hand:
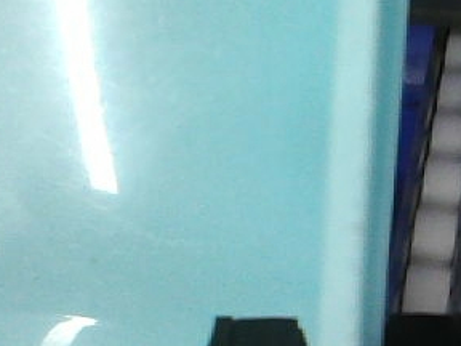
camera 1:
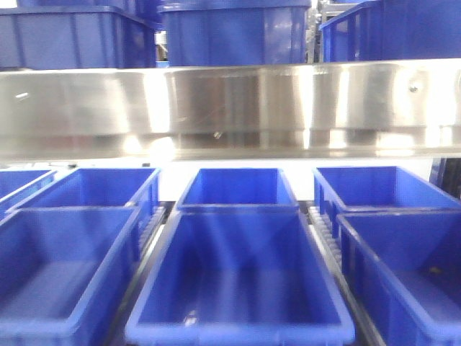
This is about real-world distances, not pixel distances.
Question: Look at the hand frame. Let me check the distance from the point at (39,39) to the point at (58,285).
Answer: 0.062 metres

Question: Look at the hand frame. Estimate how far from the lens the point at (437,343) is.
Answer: 0.101 metres

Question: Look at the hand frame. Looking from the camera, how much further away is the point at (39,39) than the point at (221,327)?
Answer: 0.099 metres

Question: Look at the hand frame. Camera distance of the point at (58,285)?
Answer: 0.208 metres

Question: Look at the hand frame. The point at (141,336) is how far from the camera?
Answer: 0.205 metres

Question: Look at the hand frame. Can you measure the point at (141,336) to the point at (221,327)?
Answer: 0.105 metres

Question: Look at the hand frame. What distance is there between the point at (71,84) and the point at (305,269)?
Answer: 0.075 metres

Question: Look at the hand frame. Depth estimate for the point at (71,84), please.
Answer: 0.201 metres

